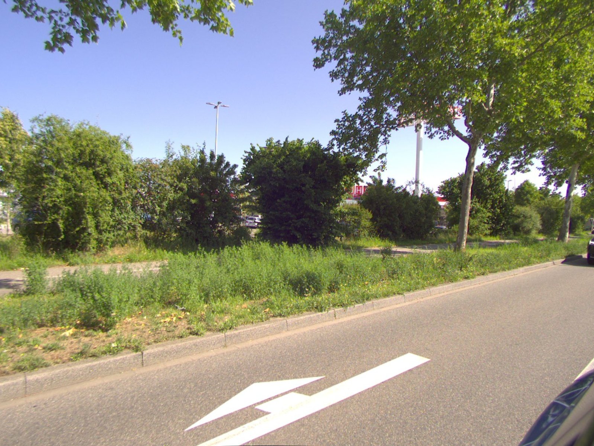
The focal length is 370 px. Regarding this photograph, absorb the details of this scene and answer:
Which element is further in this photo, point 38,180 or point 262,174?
point 262,174

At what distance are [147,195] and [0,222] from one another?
495 centimetres

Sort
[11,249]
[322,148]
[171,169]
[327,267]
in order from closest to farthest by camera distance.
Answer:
1. [327,267]
2. [11,249]
3. [171,169]
4. [322,148]

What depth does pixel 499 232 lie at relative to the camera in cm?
3435

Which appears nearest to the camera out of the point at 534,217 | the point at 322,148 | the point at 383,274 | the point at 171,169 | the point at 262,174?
the point at 383,274

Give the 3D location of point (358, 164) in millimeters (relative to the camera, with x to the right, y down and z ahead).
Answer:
(2826, -2572, 17208)

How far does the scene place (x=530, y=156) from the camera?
1095 inches

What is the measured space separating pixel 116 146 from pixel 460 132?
466 inches

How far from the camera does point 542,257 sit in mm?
14361

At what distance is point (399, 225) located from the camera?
23.2m

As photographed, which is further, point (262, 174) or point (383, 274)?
point (262, 174)

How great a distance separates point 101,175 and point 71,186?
90cm

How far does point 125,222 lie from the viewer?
11762mm

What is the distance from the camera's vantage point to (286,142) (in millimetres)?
18285

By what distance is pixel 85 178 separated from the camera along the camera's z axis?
1013 cm

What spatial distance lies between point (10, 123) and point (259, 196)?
12.0 meters

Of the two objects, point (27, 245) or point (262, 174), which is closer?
point (27, 245)

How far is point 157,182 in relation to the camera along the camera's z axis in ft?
40.8

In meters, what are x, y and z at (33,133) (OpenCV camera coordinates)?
(-7.51, -2.46, 9.95)

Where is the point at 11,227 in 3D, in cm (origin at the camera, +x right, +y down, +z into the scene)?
(-817, 13, 998)

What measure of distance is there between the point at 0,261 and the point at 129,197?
4.97 meters

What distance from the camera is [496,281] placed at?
9.65 metres

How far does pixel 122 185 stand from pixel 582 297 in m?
11.2
